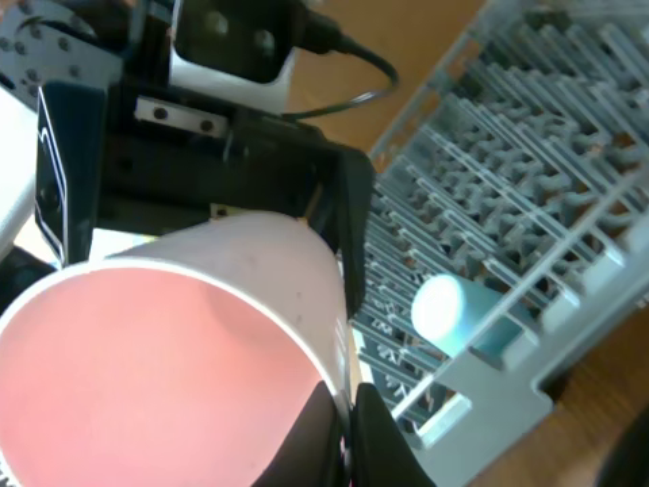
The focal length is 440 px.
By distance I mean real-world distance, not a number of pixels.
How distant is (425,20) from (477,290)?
659 mm

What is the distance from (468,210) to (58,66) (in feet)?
1.49

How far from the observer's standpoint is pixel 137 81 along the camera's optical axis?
186 mm

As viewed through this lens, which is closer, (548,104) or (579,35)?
(579,35)

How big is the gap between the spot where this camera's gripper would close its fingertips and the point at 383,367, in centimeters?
36.4

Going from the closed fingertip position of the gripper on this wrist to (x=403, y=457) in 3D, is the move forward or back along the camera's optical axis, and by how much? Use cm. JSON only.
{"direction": "back", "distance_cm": 3.3}

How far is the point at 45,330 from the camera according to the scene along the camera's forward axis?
96mm

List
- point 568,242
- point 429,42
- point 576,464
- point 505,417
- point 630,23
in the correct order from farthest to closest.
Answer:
point 429,42 → point 630,23 → point 505,417 → point 576,464 → point 568,242

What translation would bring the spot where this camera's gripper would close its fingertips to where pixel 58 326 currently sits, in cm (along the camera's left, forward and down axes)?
(6.3, 0.5, -1.6)

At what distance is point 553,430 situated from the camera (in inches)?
12.86

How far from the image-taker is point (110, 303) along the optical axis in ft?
0.37

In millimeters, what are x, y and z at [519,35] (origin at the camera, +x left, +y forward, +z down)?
(-263, 574, -279)

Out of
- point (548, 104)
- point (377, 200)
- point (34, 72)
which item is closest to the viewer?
point (34, 72)

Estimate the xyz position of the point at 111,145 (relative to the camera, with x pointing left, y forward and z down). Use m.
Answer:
(0.091, 0.193, -0.042)

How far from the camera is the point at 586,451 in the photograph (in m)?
0.30

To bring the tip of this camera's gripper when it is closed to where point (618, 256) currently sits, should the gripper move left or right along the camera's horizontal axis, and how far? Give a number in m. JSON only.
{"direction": "right", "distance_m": 0.193}

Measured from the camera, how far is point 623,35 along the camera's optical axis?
0.38m

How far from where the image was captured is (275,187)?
0.711ft

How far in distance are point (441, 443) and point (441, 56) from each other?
0.75 meters

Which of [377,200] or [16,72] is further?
[377,200]

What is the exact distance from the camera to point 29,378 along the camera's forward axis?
0.10 m

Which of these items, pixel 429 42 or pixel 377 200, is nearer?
pixel 377 200

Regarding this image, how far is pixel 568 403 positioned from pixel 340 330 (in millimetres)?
309

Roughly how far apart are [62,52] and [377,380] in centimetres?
36.3

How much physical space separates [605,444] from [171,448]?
0.30 metres

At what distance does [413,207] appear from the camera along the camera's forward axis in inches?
25.63

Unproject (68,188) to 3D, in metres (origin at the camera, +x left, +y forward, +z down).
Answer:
(0.082, 0.143, -0.018)
